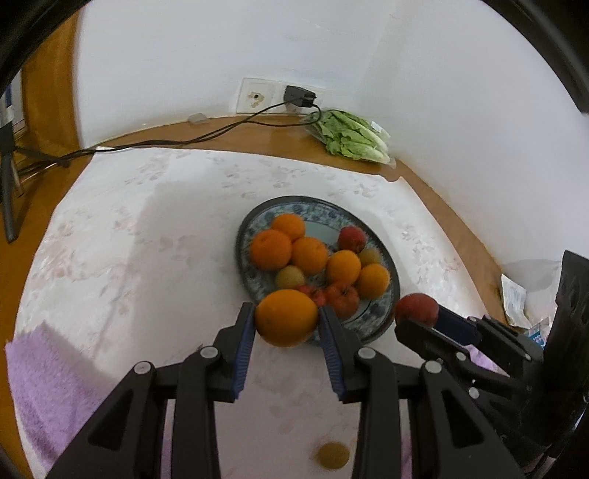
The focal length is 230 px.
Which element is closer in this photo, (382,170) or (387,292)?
(387,292)

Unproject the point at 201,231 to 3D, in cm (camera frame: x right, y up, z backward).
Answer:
(-8.2, 2.0, -21.0)

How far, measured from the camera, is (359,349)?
0.256 ft

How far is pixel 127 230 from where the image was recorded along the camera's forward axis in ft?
0.600

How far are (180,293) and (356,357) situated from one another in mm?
145

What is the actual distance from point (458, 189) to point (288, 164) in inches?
19.83

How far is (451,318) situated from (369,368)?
0.112 meters

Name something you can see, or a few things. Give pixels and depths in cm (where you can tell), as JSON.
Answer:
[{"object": "worktop", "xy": [129, 240], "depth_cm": 17.8}, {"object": "purple towel", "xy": [55, 387]}, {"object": "plate", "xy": [383, 254], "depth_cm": 24.7}]

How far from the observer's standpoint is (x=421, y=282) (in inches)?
10.42

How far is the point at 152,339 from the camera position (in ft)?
0.450

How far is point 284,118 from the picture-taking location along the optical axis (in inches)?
19.29

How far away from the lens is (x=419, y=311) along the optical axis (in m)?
0.123

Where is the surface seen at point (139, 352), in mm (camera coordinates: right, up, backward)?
(-107, -73, -127)

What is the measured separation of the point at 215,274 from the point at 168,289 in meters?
0.044

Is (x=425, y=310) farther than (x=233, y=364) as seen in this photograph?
Yes

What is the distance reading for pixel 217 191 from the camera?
25.3 centimetres

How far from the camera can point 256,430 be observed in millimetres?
120
